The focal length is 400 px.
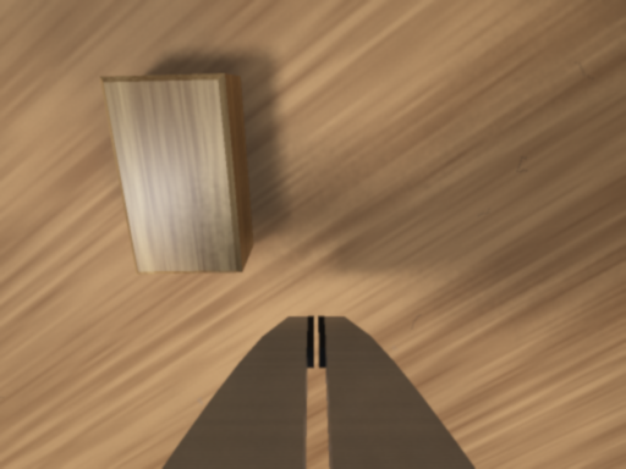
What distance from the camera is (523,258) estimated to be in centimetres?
13.4

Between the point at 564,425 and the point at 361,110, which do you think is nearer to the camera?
the point at 361,110

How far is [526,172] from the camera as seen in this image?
0.125 metres

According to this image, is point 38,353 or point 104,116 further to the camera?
point 38,353

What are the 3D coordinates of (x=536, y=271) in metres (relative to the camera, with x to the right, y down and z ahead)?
(0.075, 0.013, 0.136)

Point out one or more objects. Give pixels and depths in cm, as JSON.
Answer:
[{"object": "block", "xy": [182, 170], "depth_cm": 10.2}]

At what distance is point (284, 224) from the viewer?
0.131 m

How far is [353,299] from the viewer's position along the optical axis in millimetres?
140

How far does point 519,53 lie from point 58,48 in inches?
5.12

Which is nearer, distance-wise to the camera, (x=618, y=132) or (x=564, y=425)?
(x=618, y=132)

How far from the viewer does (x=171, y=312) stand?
143 mm

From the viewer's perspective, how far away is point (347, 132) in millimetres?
121

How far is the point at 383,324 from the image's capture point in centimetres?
14.4

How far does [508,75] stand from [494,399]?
4.58 inches

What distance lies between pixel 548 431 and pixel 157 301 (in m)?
0.158

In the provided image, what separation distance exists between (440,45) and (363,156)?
0.037 m

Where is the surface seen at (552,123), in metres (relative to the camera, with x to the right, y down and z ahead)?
(0.071, -0.033, 0.120)

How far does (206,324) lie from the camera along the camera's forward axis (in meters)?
0.144
